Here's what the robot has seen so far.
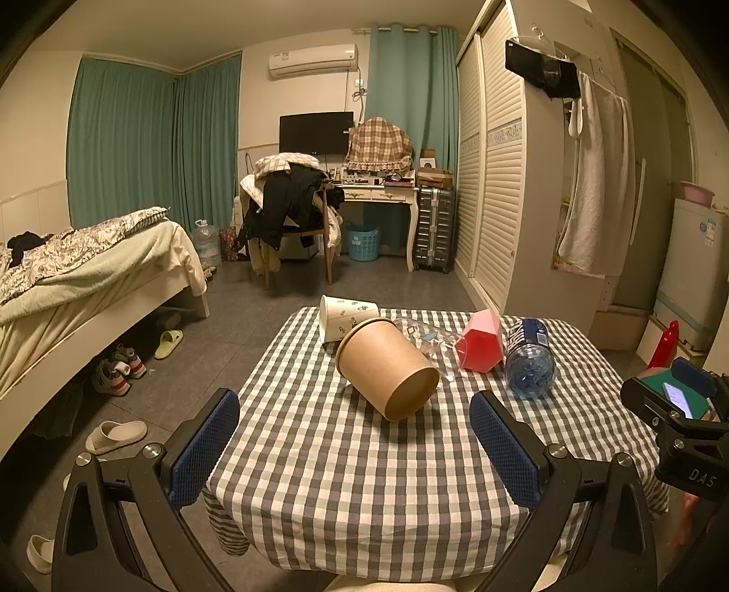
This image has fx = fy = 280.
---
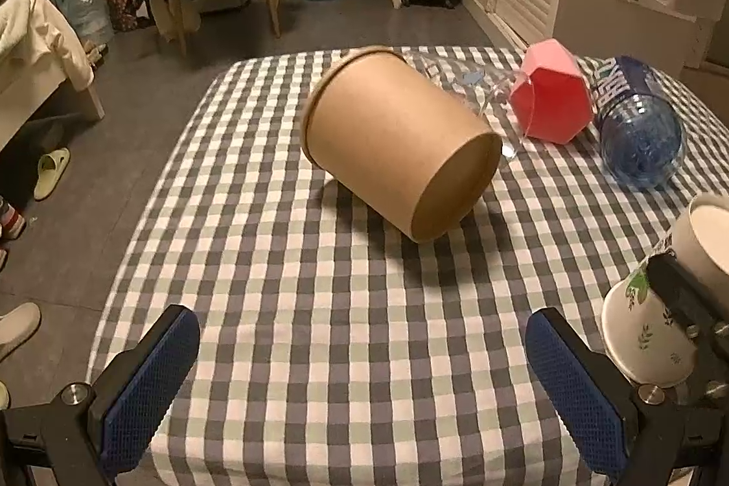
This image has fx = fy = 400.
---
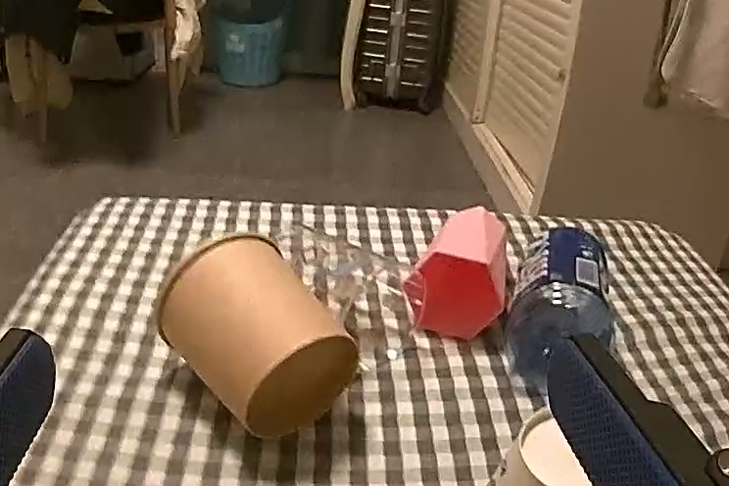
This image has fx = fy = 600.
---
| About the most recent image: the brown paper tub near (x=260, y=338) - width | 7.7 cm |
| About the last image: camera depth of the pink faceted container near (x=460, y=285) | 38.1 cm |
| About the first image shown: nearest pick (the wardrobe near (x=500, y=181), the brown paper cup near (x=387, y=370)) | the brown paper cup |
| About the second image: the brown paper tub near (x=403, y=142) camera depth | 19.0 cm |
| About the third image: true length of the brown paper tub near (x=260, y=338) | 11.6 cm |
